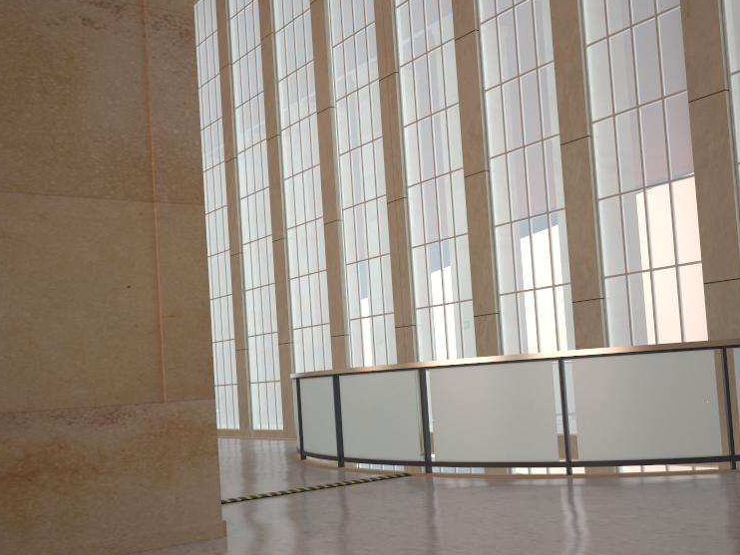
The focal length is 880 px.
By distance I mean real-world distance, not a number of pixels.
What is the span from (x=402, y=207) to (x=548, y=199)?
5329 millimetres

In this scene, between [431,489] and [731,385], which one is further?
[731,385]

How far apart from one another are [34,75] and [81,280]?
79.5 inches

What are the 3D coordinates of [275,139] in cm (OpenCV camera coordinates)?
(-316, -461, 3022)

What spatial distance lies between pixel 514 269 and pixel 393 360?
5.44m

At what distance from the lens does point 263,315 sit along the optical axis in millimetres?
31141

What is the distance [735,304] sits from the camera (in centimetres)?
1592

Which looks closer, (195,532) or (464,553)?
(464,553)

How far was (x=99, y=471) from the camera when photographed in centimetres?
856

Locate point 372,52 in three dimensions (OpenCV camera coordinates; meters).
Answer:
(0.09, -6.46, 25.88)

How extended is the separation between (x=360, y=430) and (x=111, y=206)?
7218 millimetres

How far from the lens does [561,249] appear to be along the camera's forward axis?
1967 centimetres

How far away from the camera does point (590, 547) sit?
7.28 meters

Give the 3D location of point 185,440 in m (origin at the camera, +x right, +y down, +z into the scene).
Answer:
(-1.90, 1.69, 9.10)

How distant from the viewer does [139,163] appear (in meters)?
9.27

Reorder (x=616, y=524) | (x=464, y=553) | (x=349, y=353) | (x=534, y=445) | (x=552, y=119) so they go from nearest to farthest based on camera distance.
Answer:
(x=464, y=553)
(x=616, y=524)
(x=534, y=445)
(x=552, y=119)
(x=349, y=353)

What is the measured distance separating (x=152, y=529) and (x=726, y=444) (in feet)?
37.3

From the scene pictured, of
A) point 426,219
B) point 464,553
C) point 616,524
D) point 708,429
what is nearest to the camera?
point 464,553

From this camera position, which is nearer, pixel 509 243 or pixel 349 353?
pixel 509 243

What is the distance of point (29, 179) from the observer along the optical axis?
8625 millimetres

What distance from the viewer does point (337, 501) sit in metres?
11.3

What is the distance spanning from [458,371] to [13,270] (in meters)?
6.91

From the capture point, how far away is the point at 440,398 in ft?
44.3
